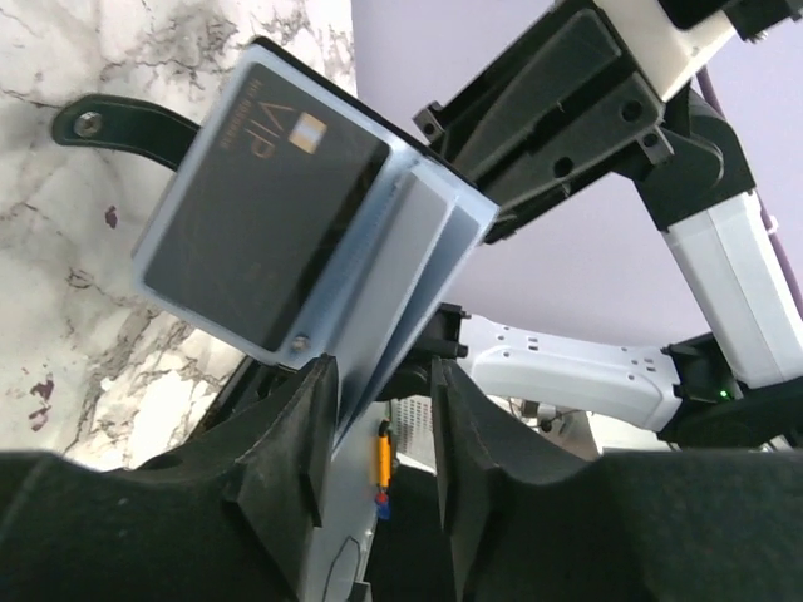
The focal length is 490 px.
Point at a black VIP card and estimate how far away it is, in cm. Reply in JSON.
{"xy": [289, 169], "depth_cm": 16.1}
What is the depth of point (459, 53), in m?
0.591
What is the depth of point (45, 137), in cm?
18.6
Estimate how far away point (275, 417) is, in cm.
9.5
